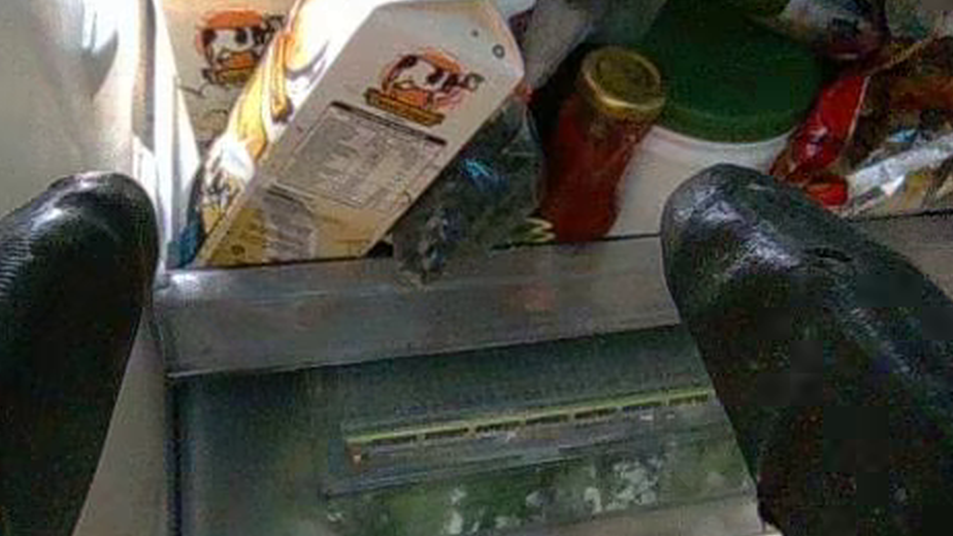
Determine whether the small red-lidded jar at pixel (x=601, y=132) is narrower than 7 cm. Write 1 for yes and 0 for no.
1
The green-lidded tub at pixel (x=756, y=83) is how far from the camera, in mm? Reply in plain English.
The camera sees the green-lidded tub at pixel (x=756, y=83) at a depth of 380 mm.
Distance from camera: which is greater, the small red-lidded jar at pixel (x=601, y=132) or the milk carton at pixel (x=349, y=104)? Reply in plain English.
Of the small red-lidded jar at pixel (x=601, y=132) and the milk carton at pixel (x=349, y=104), the one sitting further away is the small red-lidded jar.
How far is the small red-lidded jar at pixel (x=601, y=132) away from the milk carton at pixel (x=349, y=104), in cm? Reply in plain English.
The estimated distance from the milk carton at pixel (x=349, y=104) to the small red-lidded jar at pixel (x=601, y=132) is 12 cm.
